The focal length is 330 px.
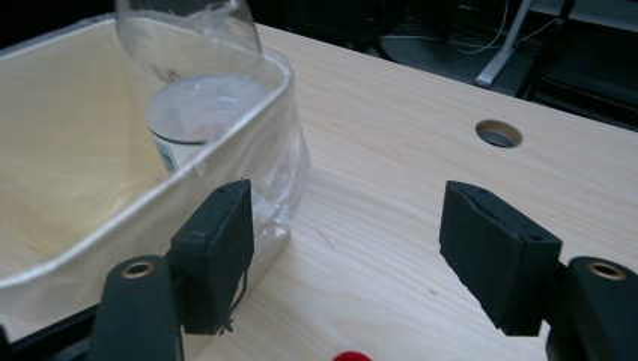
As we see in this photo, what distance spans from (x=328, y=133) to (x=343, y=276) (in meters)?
0.17

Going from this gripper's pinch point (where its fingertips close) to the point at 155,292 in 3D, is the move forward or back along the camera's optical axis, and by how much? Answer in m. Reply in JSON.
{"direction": "back", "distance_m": 0.054}

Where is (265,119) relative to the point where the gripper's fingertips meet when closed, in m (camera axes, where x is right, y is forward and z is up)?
(-0.034, 0.041, 0.035)

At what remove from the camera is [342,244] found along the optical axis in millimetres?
267

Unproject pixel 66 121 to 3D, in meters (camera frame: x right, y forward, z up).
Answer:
(-0.172, 0.222, 0.040)

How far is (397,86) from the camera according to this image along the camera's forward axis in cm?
42.4

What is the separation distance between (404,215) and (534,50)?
74.74 inches

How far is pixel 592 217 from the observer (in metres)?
0.29

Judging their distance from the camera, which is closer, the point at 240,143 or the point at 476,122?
the point at 240,143

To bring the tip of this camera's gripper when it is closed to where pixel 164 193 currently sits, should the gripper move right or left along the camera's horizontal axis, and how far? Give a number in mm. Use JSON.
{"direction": "left", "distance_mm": 65}

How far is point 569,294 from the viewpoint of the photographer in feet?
0.20

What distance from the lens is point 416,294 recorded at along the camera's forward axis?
9.43 inches

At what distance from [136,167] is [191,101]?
165 millimetres

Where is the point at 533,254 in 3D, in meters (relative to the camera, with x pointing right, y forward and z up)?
(0.044, 0.067, -0.015)

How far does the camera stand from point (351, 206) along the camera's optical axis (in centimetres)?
29.4

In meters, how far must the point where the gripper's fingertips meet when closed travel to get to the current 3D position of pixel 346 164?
0.22

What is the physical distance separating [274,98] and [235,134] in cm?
2.8

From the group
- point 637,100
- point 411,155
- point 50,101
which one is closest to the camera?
point 50,101

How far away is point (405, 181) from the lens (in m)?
0.31

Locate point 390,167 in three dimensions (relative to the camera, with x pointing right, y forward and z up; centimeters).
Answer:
(7.2, 32.6, 1.2)

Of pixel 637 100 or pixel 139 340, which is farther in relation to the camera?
pixel 637 100

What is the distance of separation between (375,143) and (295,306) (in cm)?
19.1

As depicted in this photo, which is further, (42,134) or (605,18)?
(605,18)

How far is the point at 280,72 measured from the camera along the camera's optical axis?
17.3 cm

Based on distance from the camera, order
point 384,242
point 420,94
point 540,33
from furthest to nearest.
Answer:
1. point 540,33
2. point 420,94
3. point 384,242

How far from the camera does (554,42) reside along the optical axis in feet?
2.83

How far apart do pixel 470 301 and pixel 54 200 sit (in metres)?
0.31
